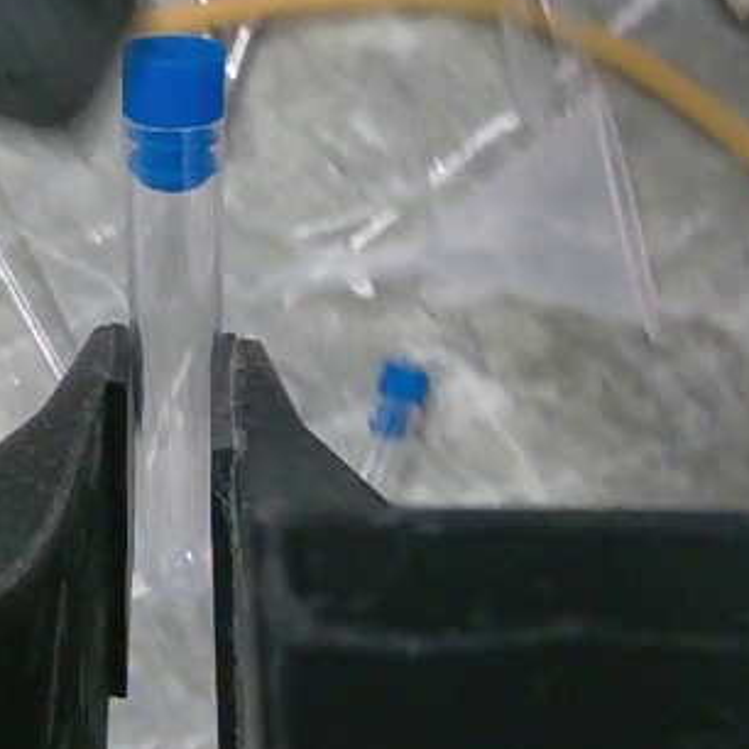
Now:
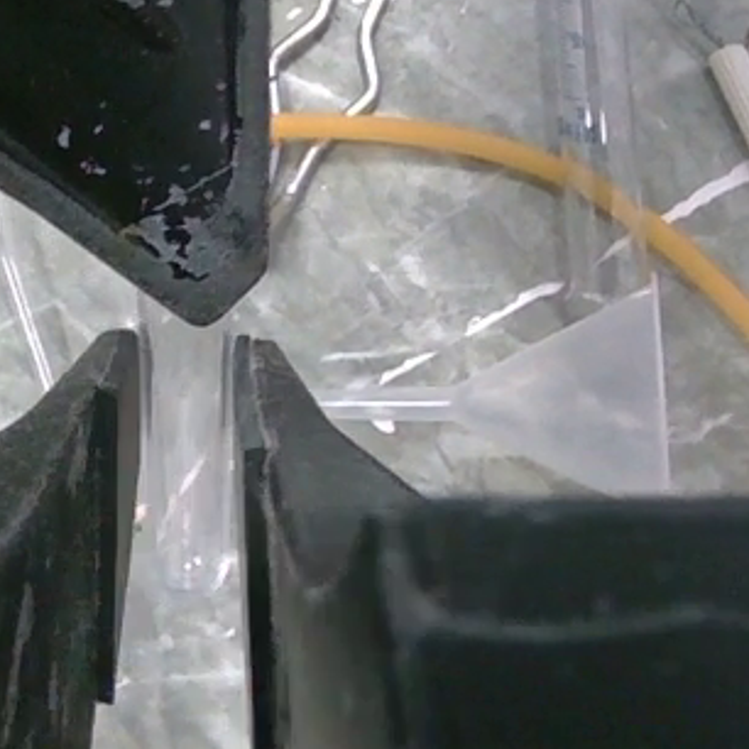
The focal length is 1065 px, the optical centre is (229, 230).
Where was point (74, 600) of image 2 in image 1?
on the gripper
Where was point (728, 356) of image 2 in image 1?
[697, 156]
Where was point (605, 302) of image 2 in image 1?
[562, 126]
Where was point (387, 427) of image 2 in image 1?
[366, 290]
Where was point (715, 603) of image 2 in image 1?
on the gripper
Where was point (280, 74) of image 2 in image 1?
out of view
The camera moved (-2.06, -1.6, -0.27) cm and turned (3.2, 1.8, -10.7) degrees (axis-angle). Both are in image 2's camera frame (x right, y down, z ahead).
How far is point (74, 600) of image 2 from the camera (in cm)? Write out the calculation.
Same point in image 1: it moves with the camera, so can't triangulate
Depth ≈ 11.3 cm
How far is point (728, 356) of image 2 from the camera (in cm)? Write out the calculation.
Same point in image 1: (697, 156)
Lens distortion: small
Without the rotation = (697, 156) rotated by (-3.2, -1.8, 10.7) degrees = (658, 300)
Parallax in x = 658 − 728 = -70 px
Pixels from centre = 658 − 229 = 429 px
Depth = (focal length × move right − pixels from centre × move ahead) / parallax = (1065 × (-2.06) − 429 × (-0.27)) / (-70) = (-2193.9 − (-115.83)) / (-70) = -2078.07 / (-70) = 29.7 cm
